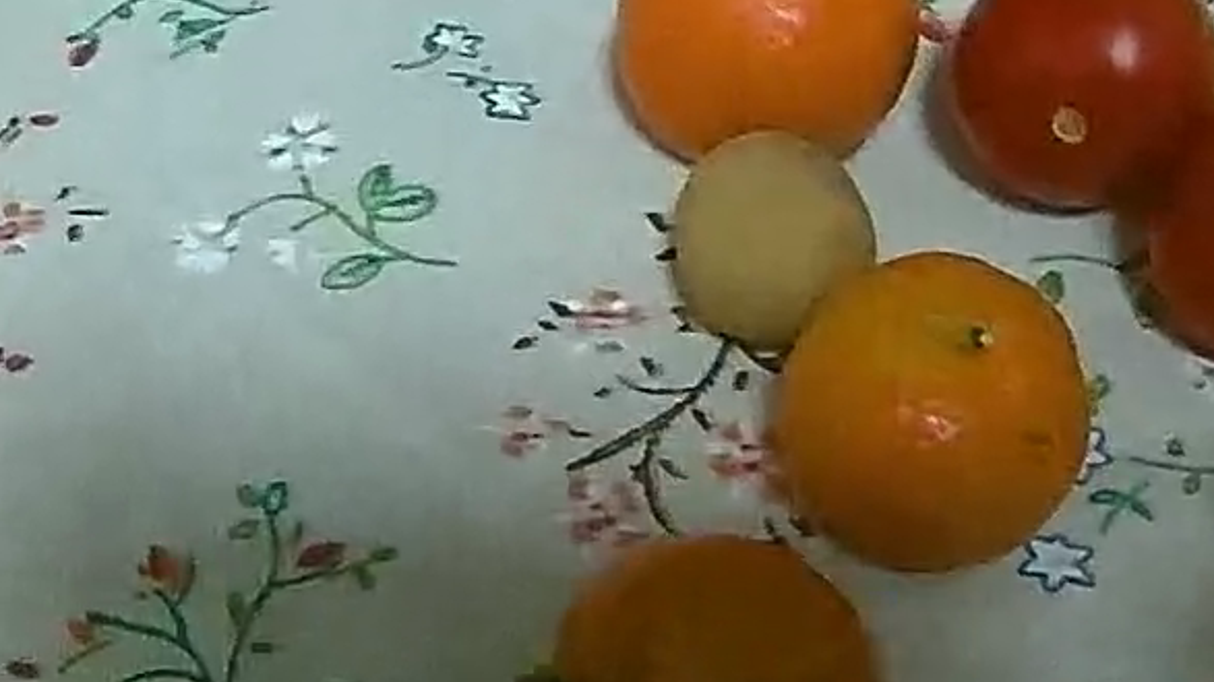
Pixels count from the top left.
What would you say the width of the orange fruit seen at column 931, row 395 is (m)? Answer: around 0.037 m
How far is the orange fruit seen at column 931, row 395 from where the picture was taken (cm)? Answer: around 17.1 cm
